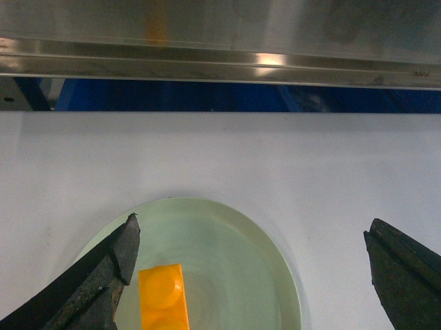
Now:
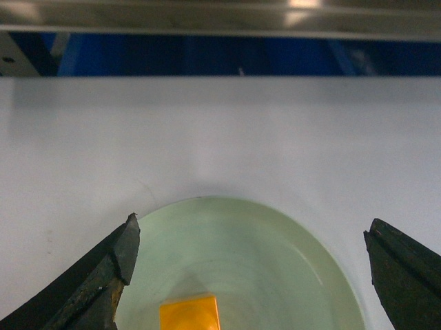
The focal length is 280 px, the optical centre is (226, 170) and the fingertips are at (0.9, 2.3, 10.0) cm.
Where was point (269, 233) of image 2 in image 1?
[226, 226]
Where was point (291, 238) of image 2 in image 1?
[243, 230]
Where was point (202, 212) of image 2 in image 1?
[173, 210]
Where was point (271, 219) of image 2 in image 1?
[227, 215]
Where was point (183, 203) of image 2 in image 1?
[157, 202]
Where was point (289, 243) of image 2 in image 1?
[242, 234]
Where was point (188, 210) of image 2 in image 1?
[161, 209]
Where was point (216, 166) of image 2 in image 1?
[184, 177]
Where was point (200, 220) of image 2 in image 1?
[171, 217]
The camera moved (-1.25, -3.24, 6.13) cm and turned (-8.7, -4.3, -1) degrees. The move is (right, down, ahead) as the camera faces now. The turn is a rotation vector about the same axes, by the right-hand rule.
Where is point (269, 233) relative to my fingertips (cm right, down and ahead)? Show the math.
Match in image 1: (226, 226)
Lens distortion: small
With the camera's turn undone = (226, 226) rotated by (8.7, 4.3, 1) degrees = (246, 183)
Shift in y = 183 - 233 = -50 px
Pixels from centre = 183 - 170 = 13 px
Depth = (focal length * move down - pixels from centre * move ahead) / shift = (280 * (-3.24) - 13 * 6.13) / (-50) = (-907.2 - 79.69) / (-50) = -986.89 / (-50) = 19.7 cm
Right of the camera = (x - centre x) * depth / focal length = (269 - 226) * 19.7 / 280 = 3.0 cm
Down from the camera = (y - centre y) * depth / focal length = (233 - 170) * 19.7 / 280 = 4.4 cm
Offset = (right, down, depth) - fingertips = (3.0, 4.4, 19.7) - (0.9, 2.3, 10.0) = (2.1, 2.1, 9.7) cm
Between the fingers? no
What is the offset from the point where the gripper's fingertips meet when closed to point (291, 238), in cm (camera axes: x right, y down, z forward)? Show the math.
Match in image 1: (243, 230)
Lens distortion: small
With the camera's turn undone = (243, 230) rotated by (8.7, 4.3, 1) degrees = (263, 187)
Shift in y = 187 - 238 = -51 px
Pixels from centre = 187 - 170 = 17 px
Depth = (focal length * move down - pixels from centre * move ahead) / shift = (280 * (-3.24) - 17 * 6.13) / (-51) = (-907.2 - 104.21) / (-51) = -1011.41 / (-51) = 19.8 cm
Right of the camera = (x - centre x) * depth / focal length = (291 - 226) * 19.8 / 280 = 4.6 cm
Down from the camera = (y - centre y) * depth / focal length = (238 - 170) * 19.8 / 280 = 4.8 cm
Offset = (right, down, depth) - fingertips = (4.6, 4.8, 19.8) - (0.9, 2.3, 10.0) = (3.7, 2.5, 9.8) cm
Between the fingers? no
